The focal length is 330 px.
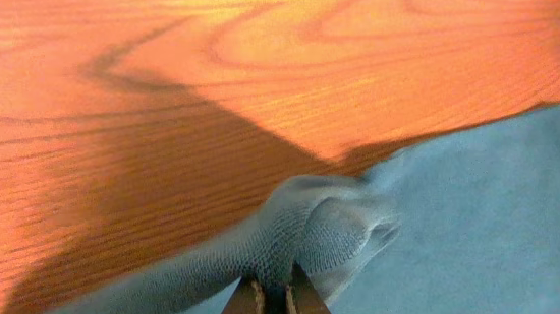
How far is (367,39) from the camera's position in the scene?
1.116 ft

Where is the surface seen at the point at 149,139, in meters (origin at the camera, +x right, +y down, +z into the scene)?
(-0.099, -0.013, 0.248)

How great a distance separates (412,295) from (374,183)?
0.095 metres

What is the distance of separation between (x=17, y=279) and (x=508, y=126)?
449 mm

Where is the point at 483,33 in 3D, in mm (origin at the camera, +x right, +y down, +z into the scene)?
(240, -147, 394)

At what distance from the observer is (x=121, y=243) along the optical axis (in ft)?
0.723

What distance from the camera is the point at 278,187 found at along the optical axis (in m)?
0.261

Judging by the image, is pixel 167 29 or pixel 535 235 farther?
pixel 535 235

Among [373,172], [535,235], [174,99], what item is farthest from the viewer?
[535,235]

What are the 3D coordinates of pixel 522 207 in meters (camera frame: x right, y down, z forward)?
(0.238, 0.050, 0.323)

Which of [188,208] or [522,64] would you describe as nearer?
[188,208]

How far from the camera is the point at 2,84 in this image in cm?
23.3

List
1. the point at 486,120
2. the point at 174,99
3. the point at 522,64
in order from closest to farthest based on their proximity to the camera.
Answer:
1. the point at 174,99
2. the point at 486,120
3. the point at 522,64

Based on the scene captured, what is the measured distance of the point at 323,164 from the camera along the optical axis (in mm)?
280

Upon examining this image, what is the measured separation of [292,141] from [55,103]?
0.595 feet

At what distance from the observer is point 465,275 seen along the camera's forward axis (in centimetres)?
28.1

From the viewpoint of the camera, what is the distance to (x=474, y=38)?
0.388 m

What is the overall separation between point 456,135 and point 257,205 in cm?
21.5

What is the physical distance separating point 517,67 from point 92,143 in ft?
1.484

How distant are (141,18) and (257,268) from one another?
26.6 cm

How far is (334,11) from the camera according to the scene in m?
0.341

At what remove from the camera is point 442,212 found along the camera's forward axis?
295 mm
